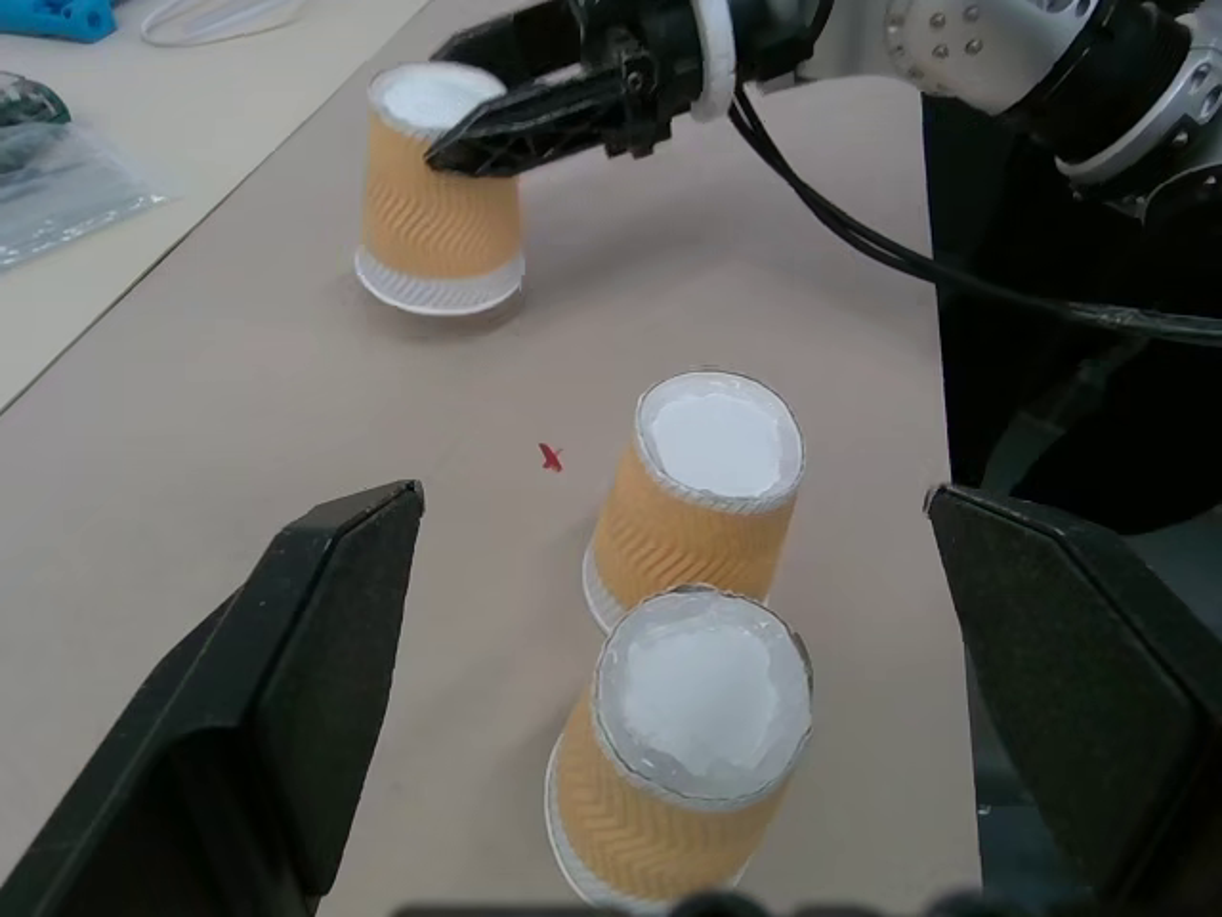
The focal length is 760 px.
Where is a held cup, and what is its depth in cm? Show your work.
Position in the image: (445, 190)
Edge pixels: (440, 62), (440, 316)
Span in pixels = 316 - 62 = 254 px
Real span: about 10.2 cm
Distance = focal length * real span / span in pixels = 760 * 10.2 / 254 = 30.5 cm
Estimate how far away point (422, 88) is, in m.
0.294
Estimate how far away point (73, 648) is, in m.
0.239
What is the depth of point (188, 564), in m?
0.261
